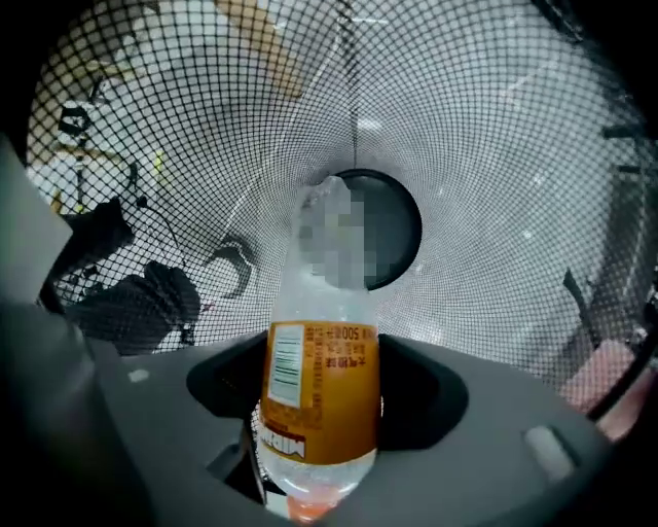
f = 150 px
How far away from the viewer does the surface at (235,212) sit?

approx. 24.6 centimetres

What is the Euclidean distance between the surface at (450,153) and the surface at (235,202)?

approx. 35.0 centimetres

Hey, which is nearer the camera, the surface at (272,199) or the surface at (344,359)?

the surface at (344,359)

